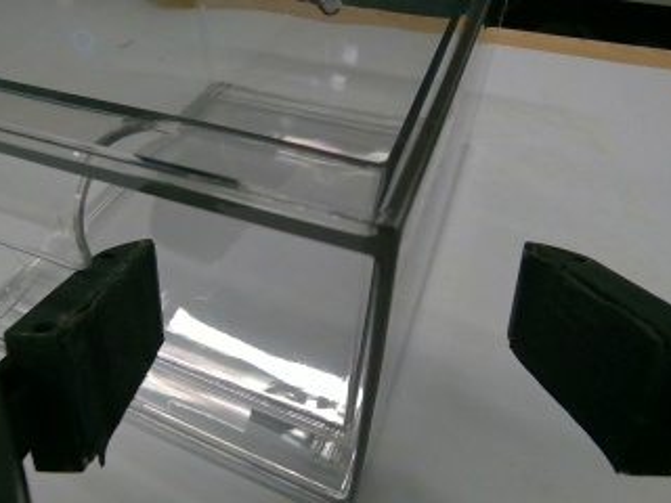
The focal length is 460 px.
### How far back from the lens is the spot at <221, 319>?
~6.6 in

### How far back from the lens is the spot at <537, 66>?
~11.7 in

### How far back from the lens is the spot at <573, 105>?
~10.6 in

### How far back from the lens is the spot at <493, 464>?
~5.5 in

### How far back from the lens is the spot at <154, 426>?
~5.6 in

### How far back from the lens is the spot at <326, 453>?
~5.5 in

